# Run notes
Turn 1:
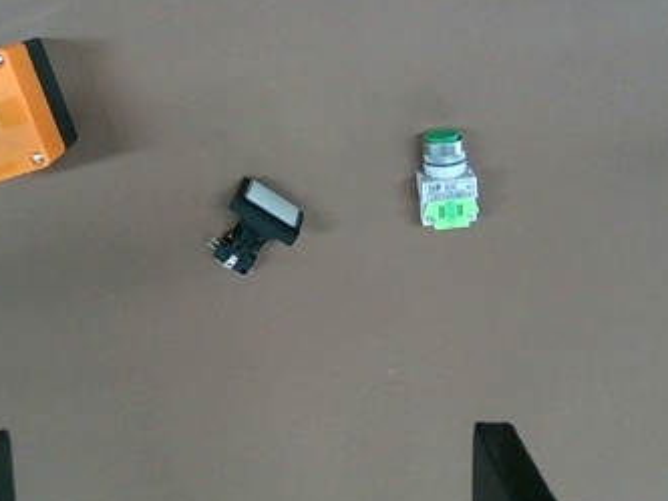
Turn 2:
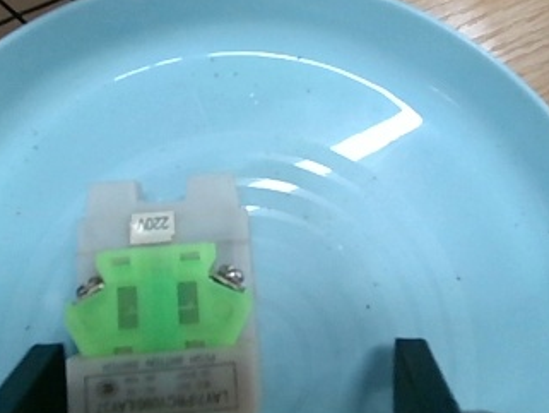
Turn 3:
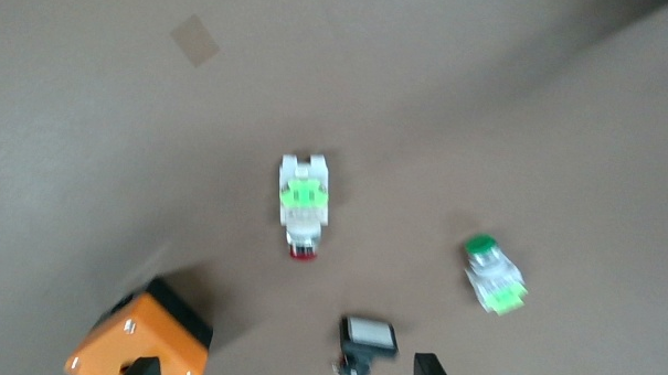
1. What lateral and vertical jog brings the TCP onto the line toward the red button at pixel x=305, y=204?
For a straight-on approach to the red button at pixel x=305, y=204, shift the end effector 0 mm to the right and 47 mm up.
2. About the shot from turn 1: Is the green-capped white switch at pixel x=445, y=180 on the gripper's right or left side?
Aligning the TCP with the green-capped white switch at pixel x=445, y=180 requires a shift to the right.
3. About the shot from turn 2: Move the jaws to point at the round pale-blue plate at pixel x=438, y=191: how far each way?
The in-plane displacement between the gripper axis and the round pale-blue plate at pixel x=438, y=191 amounts to 52 mm to the right and 43 mm up.
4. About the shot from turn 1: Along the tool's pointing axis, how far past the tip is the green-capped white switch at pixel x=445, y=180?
The green-capped white switch at pixel x=445, y=180 lies ahead of the gripper tips, along the gripper axis, by 355 mm.
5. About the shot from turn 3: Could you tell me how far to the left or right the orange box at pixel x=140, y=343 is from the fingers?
The arm's lateral step to align the jaws with the orange box at pixel x=140, y=343 is 122 mm to the left.
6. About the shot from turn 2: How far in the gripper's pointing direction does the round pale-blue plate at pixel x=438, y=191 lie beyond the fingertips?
The approach-axis offset between the TCP and the round pale-blue plate at pixel x=438, y=191 is 5 mm.
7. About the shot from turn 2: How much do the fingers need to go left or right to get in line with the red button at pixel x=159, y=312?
Taken left-right from the claw, the red button at pixel x=159, y=312 is located 12 mm to the left.
